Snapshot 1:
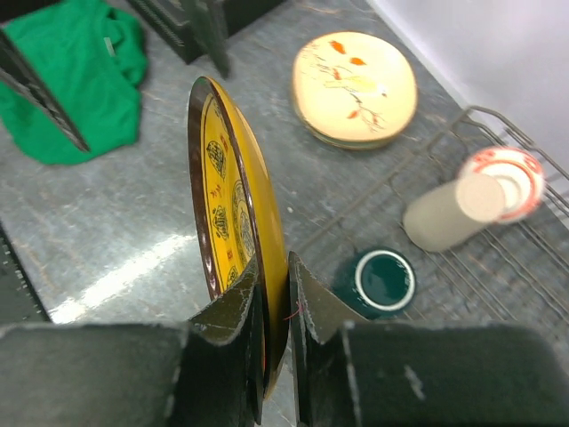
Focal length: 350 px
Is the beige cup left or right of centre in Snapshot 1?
right

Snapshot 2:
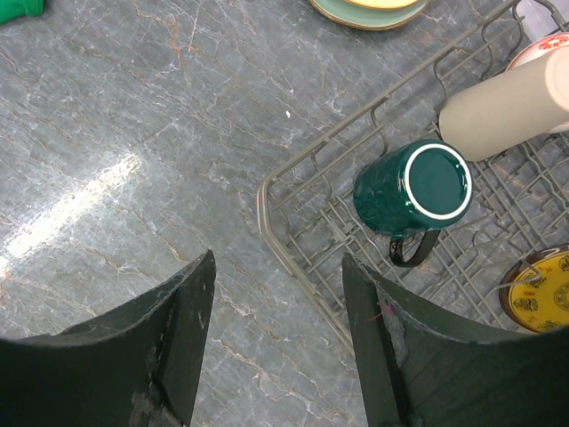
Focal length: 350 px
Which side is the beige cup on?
right

